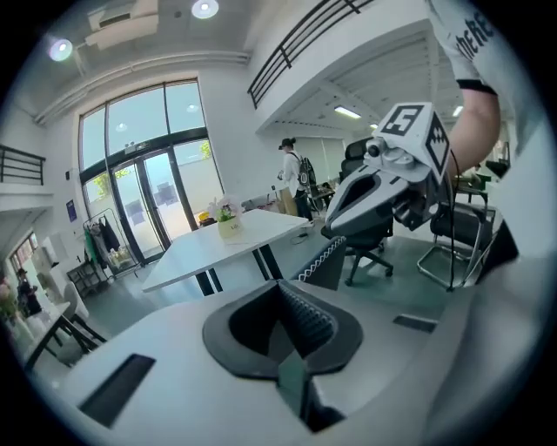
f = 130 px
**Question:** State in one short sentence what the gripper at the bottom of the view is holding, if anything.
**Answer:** The gripper doesn't appear to be holding anything.

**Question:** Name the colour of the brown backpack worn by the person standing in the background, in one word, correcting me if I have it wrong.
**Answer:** Black

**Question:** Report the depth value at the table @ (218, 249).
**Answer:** 0.50 m

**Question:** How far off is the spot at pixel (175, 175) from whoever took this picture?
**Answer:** 2.49 m

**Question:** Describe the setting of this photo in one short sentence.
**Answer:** It is a bright, high-ceilinged indoor space with tables, office chairs and tall glass doors.

